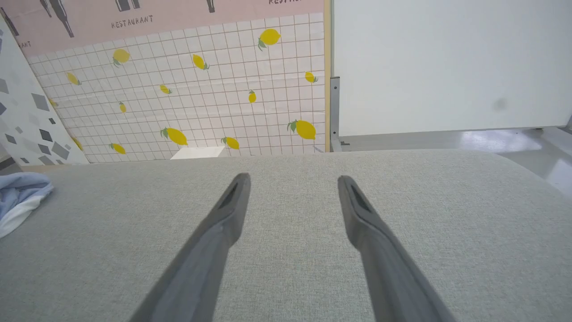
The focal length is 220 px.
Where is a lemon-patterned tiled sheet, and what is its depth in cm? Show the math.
Position in the image: (209, 85)
Edges: (175, 30), (180, 147)
Span in pixels = √((180 - 175)² + (147 - 30)²) = 117 px
Real span ≈ 49.4 cm
Distance = focal length · real span / span in pixels = 220 · 49.4 / 117 = 92.9 cm
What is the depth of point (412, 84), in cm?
94.8
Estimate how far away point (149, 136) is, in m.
1.03
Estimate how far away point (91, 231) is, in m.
0.29
